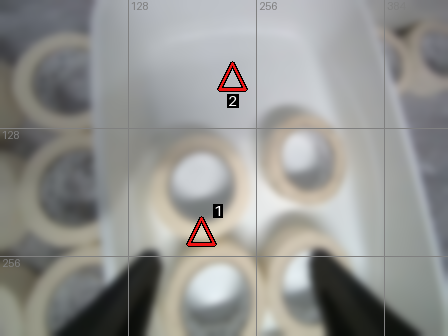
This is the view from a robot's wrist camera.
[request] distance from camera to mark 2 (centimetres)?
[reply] approx. 30.1 centimeters
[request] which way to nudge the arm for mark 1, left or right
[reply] left
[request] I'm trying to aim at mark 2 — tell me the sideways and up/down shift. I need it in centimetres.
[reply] left 0.4 centimeters / up 4.6 centimeters
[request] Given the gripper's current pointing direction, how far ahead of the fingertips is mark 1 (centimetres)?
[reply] approx. 10.3 centimeters
